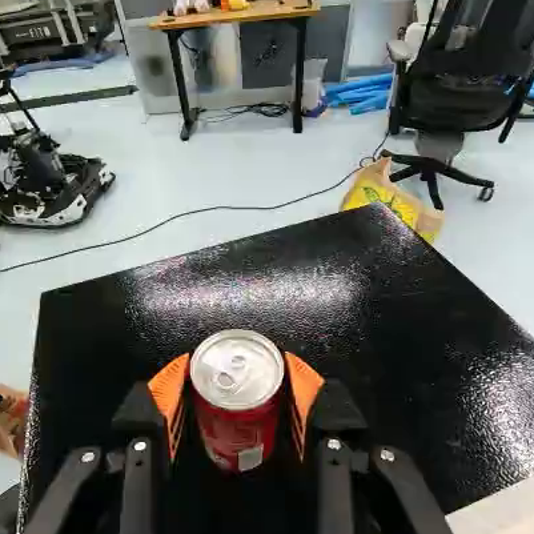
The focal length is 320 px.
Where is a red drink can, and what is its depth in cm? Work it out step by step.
Pixel: (237, 368)
Endpoints: (195, 394), (278, 406)
Span in pixels = √((278 − 195)² + (406 − 394)²) = 84 px
Physical span ≈ 4.8 cm
Depth = focal length × physical span ÷ span in pixels = 320 × 4.8 ÷ 84 = 18.3 cm
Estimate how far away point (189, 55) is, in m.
2.452
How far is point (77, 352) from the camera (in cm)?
33.2
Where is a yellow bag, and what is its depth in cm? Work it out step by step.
Pixel: (373, 185)
Endpoints: (354, 180), (443, 212)
Span in pixels = √((443 − 354)² + (212 − 180)²) = 95 px
Physical span ≈ 40.5 cm
Depth = focal length × physical span ÷ span in pixels = 320 × 40.5 ÷ 95 = 136.4 cm
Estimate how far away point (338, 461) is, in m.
0.118
